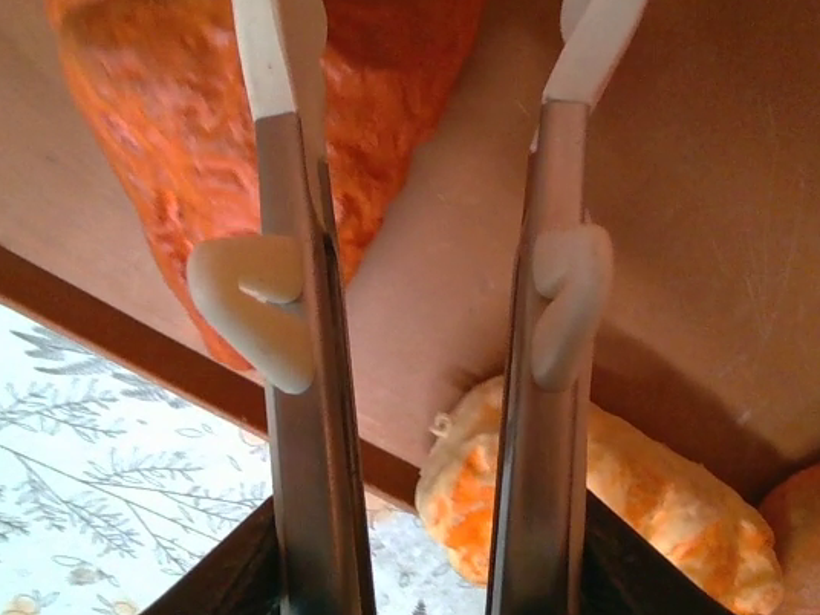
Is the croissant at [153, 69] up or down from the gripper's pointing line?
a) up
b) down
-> a
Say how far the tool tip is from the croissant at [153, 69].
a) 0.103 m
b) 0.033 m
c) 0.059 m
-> a
